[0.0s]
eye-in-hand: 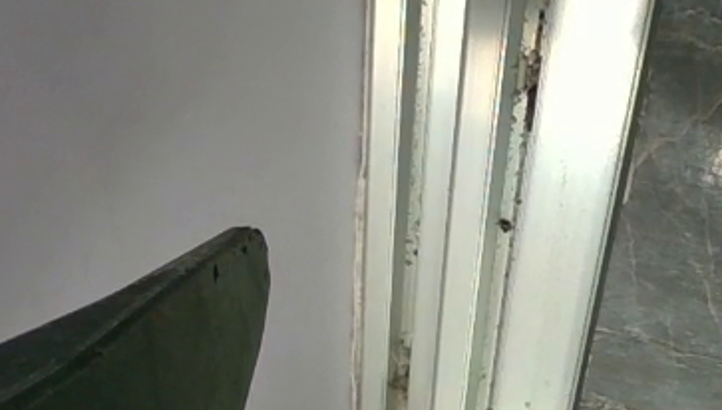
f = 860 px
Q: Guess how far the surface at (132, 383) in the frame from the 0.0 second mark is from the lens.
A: 4.1 inches
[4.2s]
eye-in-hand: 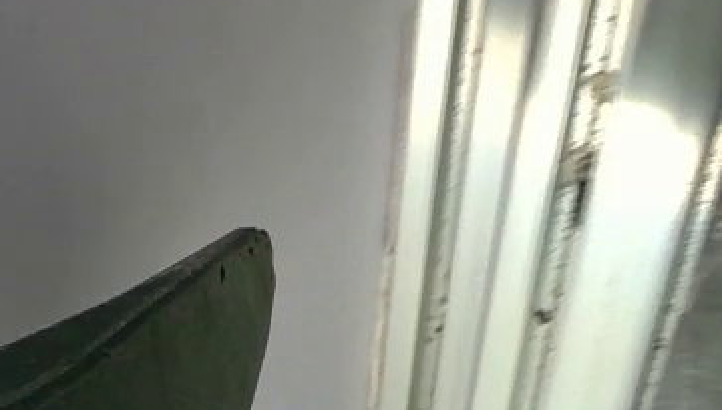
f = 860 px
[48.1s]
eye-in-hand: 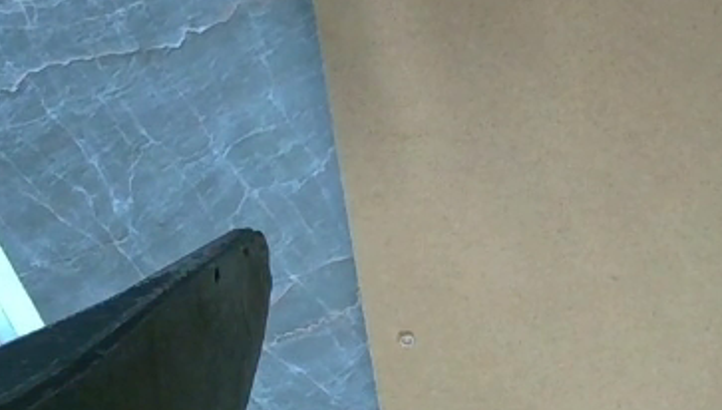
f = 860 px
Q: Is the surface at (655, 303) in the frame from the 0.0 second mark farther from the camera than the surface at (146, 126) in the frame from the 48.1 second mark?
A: no
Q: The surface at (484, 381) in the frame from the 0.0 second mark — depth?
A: 9.5 inches
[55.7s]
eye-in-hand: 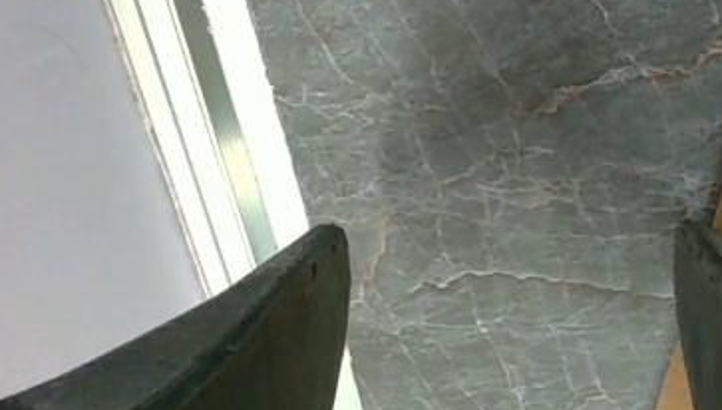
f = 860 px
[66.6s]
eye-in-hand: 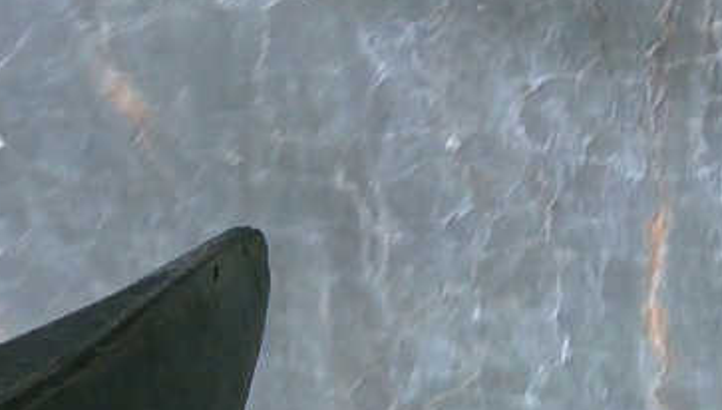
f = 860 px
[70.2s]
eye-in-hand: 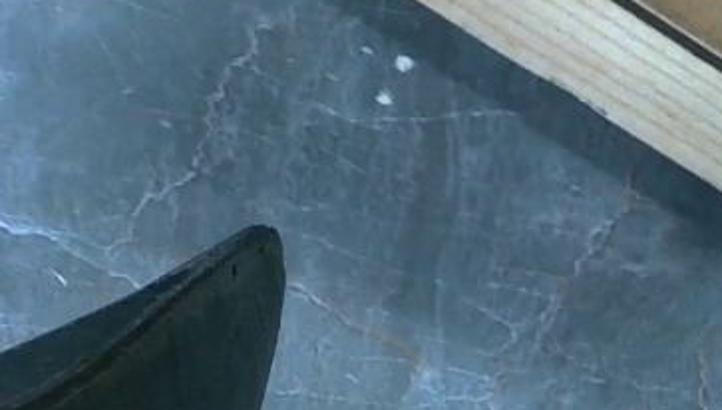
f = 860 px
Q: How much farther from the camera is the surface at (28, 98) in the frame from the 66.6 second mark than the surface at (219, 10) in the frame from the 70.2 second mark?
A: 5.7 inches
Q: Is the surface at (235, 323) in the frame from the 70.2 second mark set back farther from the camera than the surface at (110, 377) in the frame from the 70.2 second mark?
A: yes
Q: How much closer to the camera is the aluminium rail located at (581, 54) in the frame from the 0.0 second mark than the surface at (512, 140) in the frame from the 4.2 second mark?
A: 1.2 inches
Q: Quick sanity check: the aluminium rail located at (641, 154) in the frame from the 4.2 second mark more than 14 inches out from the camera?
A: no
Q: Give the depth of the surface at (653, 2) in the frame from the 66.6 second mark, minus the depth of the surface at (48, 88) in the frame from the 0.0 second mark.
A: 2.3 inches
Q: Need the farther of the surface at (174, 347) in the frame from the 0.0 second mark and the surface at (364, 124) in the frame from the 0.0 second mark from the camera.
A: the surface at (364, 124) in the frame from the 0.0 second mark
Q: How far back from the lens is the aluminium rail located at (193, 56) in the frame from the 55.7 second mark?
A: 7.8 inches
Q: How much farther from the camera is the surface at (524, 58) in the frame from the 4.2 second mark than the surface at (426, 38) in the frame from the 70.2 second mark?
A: 1.7 inches
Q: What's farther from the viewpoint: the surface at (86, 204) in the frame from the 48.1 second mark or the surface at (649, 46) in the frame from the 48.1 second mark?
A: the surface at (86, 204) in the frame from the 48.1 second mark
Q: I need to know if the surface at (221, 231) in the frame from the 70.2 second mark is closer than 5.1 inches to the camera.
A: no
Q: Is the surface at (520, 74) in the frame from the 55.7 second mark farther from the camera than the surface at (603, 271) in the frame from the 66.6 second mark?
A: no
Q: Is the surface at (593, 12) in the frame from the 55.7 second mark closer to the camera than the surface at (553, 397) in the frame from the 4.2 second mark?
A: yes
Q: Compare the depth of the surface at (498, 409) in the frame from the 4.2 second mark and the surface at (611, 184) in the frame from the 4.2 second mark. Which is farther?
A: the surface at (498, 409) in the frame from the 4.2 second mark
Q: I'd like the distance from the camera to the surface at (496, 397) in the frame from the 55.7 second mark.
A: 7.2 inches
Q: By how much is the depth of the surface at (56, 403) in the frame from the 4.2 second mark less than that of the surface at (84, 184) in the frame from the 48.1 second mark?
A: 7.0 inches
